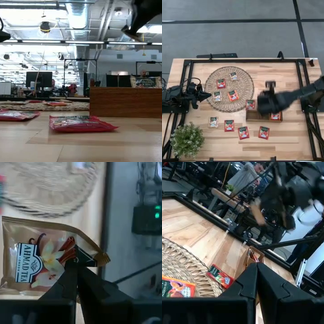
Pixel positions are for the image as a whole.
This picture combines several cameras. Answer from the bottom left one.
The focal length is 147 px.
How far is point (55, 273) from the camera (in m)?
0.12
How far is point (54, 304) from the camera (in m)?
0.04
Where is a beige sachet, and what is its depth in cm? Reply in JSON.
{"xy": [39, 265], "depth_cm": 11.1}
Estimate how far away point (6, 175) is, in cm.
25.3
